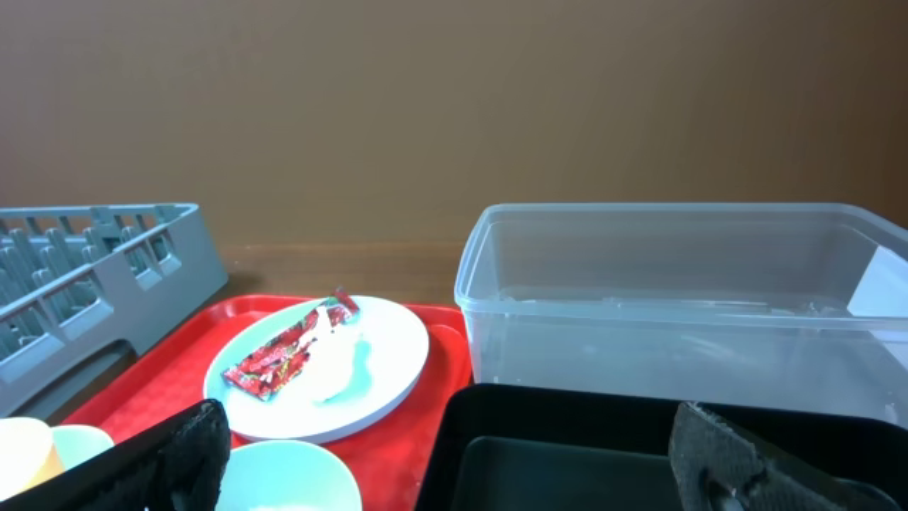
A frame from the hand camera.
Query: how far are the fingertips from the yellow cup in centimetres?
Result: 25.1 cm
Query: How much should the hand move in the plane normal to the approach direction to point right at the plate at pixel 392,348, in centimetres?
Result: left 5.3 cm and down 17.6 cm
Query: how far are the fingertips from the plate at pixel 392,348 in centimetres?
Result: 32.5 cm
